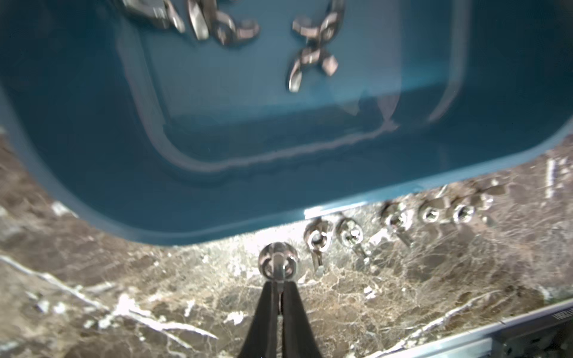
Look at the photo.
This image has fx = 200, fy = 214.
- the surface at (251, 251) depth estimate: 15.6 cm
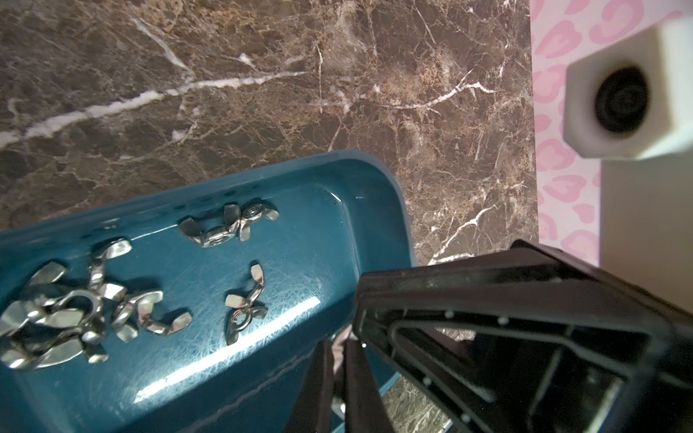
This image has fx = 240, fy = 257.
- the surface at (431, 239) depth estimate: 29.4 cm
